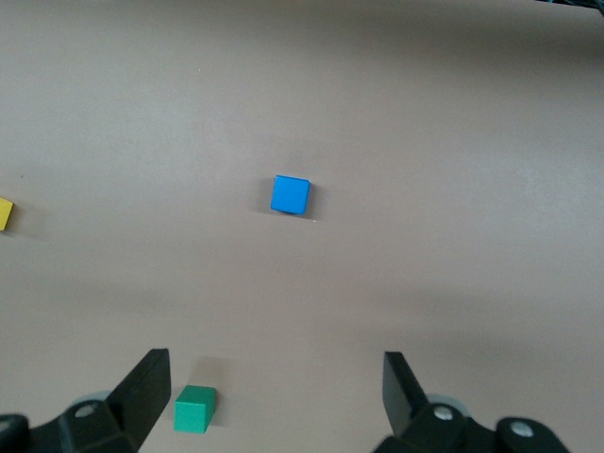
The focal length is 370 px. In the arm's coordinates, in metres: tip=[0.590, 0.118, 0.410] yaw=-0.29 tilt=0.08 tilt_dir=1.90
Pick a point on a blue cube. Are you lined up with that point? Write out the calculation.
Blue cube: at (291, 194)
Going straight down, the gripper lands at: (307, 253)
Gap right in the image ≈ -0.023 m
Gap up in the image ≈ 0.090 m
Image right, in the arm's axes = (cos(yaw), sin(yaw)) = (cos(-0.29), sin(-0.29)) = (0.958, -0.286)
Image up, in the arm's axes = (-sin(yaw), cos(yaw)) = (0.286, 0.958)
Move = gap right × image right + gap up × image up = -0.023 × (0.958, -0.286) + 0.090 × (0.286, 0.958) = (0.004, 0.093) m
Goal = tip + move = (0.590, 0.118) + (0.004, 0.093) = (0.594, 0.211) m
Length of the move = √(0.004² + 0.093²) = 0.093 m
Lined up (within 0.02 m)? 0.093 ≥ 0.02, so no
